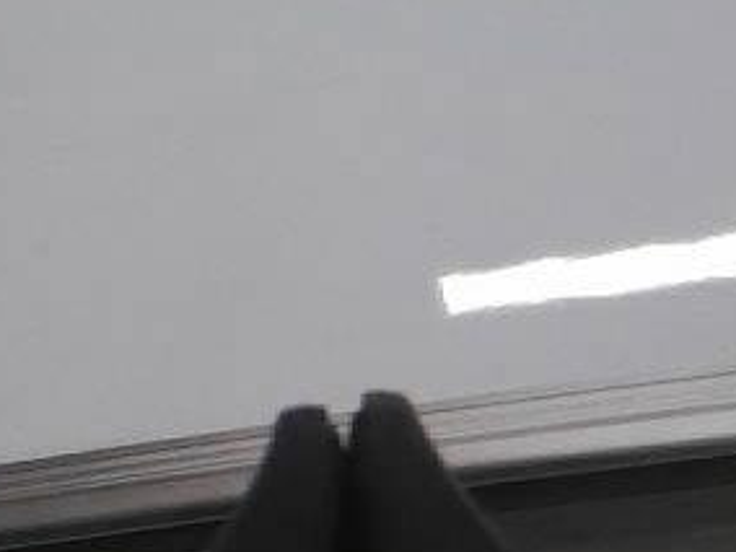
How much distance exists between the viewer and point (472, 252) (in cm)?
32.8

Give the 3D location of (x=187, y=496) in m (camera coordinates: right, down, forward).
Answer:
(-0.046, 0.056, 0.334)

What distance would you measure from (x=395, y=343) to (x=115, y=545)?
93mm

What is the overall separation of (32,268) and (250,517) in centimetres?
26.8

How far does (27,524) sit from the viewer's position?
0.341 m

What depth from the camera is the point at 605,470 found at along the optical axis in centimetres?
32.0

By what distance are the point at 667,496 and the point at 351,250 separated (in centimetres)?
10.3

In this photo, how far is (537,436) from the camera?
1.054 feet

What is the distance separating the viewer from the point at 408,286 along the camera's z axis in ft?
1.083

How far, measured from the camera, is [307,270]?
335 millimetres

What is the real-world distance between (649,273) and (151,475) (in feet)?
0.454

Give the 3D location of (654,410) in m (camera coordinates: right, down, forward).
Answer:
(0.070, 0.033, 0.318)

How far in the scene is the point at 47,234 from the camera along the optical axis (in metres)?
0.347

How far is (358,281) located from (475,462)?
0.054m

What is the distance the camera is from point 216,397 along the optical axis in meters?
0.337

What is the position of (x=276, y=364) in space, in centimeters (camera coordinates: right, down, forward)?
(-2.4, 2.3, 33.5)

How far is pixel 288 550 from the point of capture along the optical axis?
89mm

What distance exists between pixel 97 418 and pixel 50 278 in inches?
1.57
